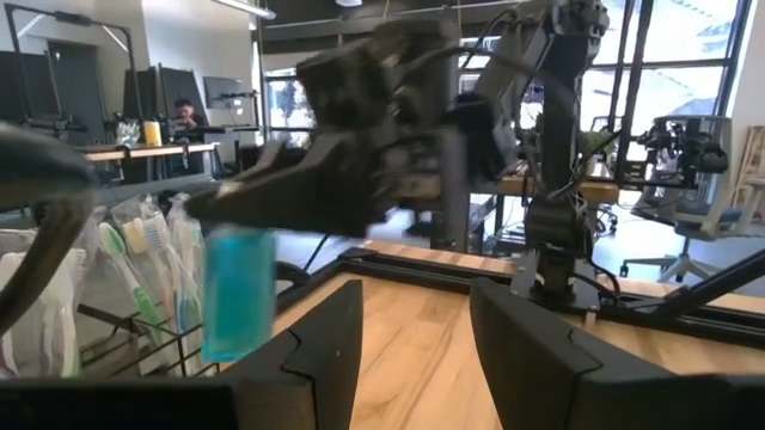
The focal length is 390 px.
[request] In the camera image, which way should you move to go from the blue bottle at [240, 266] toward the toothbrush at [112, 245], left or right?
a. left b. right
[reply] a
[request] If the camera focused exactly on the blue bottle at [240, 266], would the toothbrush at [112, 245] be blurred because it lies behind the focus or in front of the focus?
a. behind the focus b. in front of the focus
[reply] a
[request] After a left-right flip of the image, is the toothbrush at [112, 245] to the left or right of the blue bottle at [240, 266]?
a. right b. left
[reply] a
[request] Moving at the same steady speed straight from the camera, which could the gripper reach last, the blue bottle at [240, 266] or the toothbrush at [112, 245]?
a. the toothbrush b. the blue bottle
[reply] a
